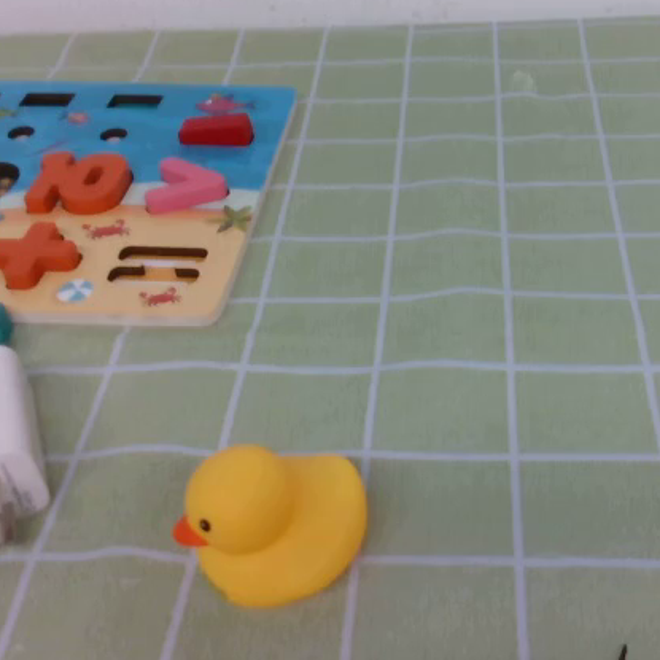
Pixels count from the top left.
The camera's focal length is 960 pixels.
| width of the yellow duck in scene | 5.2 centimeters. |
